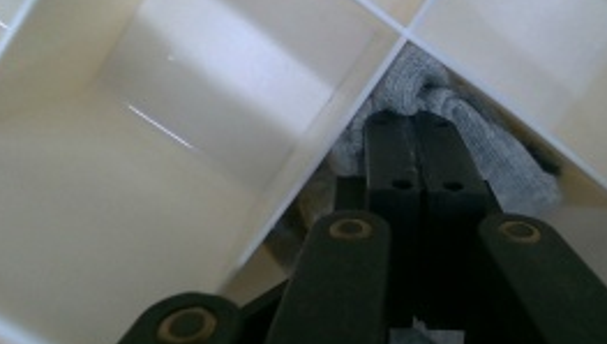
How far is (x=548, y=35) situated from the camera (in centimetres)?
12.9

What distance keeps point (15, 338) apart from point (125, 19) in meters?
0.084

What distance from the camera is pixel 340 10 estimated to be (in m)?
0.131

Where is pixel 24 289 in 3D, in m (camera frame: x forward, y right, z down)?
(0.081, -0.041, 0.017)

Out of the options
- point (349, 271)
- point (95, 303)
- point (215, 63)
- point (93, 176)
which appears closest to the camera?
point (349, 271)

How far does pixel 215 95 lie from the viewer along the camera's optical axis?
0.141 metres

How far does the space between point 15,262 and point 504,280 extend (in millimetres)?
73

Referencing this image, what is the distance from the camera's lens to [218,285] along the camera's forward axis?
0.355 feet

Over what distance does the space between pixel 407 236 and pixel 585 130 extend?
0.076 meters

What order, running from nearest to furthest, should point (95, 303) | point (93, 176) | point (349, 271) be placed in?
point (349, 271) < point (95, 303) < point (93, 176)

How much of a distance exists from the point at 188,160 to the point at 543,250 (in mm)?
102

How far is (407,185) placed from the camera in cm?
7.9

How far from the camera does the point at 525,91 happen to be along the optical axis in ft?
0.440

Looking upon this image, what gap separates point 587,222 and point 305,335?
0.080 m

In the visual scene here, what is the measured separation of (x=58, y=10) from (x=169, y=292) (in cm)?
5.8

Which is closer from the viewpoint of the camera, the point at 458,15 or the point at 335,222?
the point at 335,222

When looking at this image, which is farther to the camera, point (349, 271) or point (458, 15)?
point (458, 15)

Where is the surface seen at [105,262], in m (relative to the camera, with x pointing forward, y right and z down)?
(0.096, -0.035, 0.016)

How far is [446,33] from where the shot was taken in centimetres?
13.1

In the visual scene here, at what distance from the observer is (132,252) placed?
0.338 feet

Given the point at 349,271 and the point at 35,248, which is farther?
the point at 35,248

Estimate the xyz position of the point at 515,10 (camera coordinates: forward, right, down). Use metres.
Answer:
(0.128, 0.058, -0.044)

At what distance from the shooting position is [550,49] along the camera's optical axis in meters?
0.130
